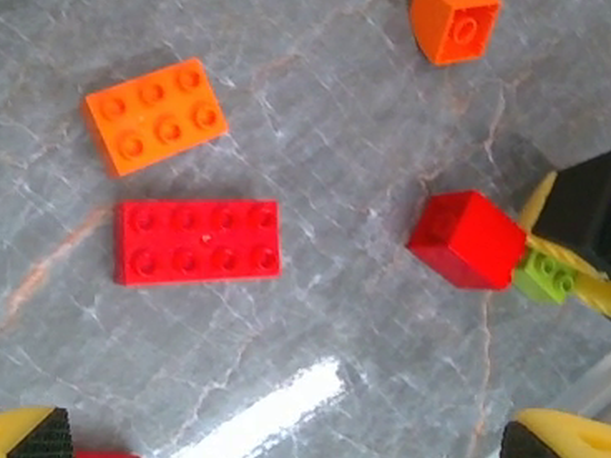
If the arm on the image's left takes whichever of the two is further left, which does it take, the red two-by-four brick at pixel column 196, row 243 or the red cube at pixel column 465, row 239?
The red two-by-four brick
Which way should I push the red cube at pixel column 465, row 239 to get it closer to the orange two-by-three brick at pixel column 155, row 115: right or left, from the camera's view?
Left
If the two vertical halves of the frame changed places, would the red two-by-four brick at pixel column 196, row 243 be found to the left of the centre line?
No
